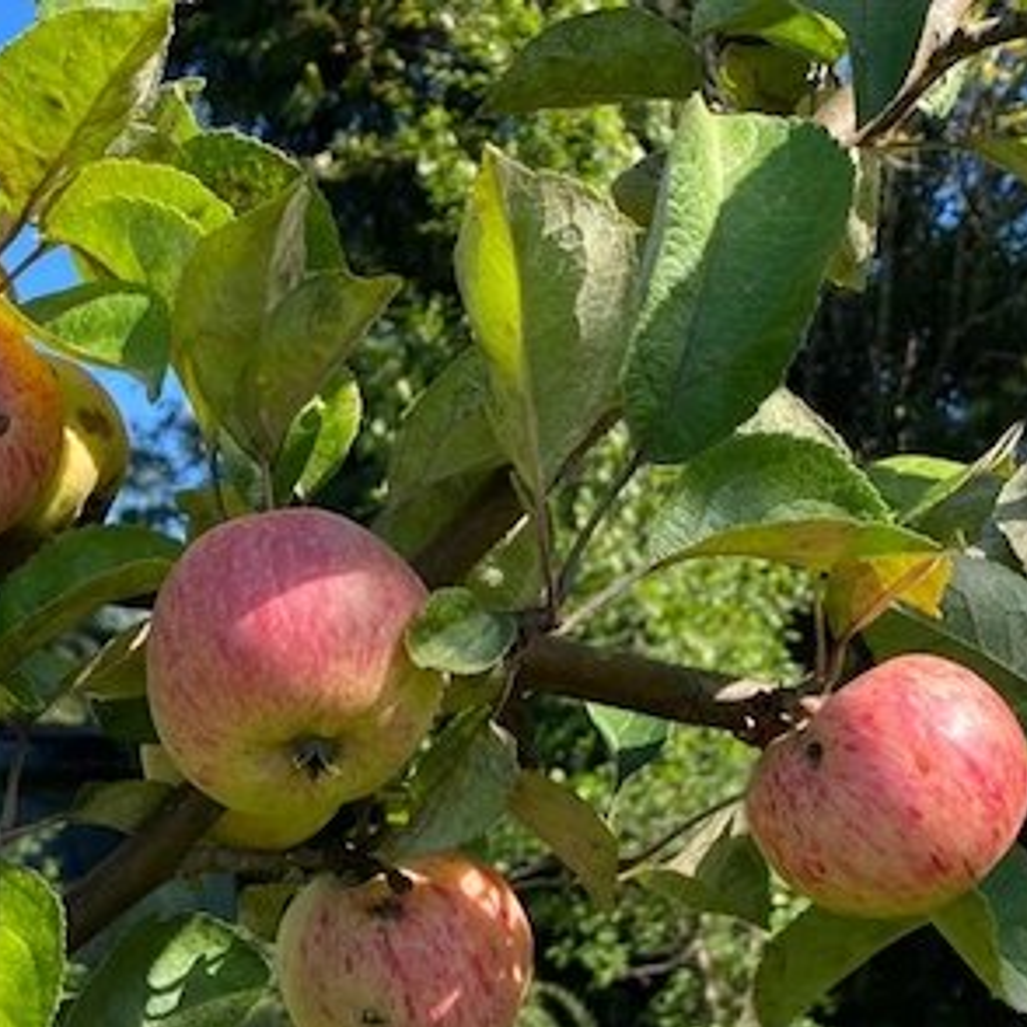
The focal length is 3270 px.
Could you tell me the width of the ripe apple seen at (288, 661) in cm? Reply in plain English. -> That'd be about 6.4 cm.
Estimate the real-world distance between the green leaf seen at (731, 274) and the ripe apple seen at (288, 661). Report lengths in cm. Reply in plain English. -> About 12.4 cm, straight-line.
Can u tell how long the green leaf seen at (731, 274) is
Report lengths in cm. Reply in plain English. -> I'd put the green leaf seen at (731, 274) at 7.5 cm.
Depth reading at the ripe apple seen at (288, 661) in cm? Reply in plain English. -> Depth: 67.7 cm.
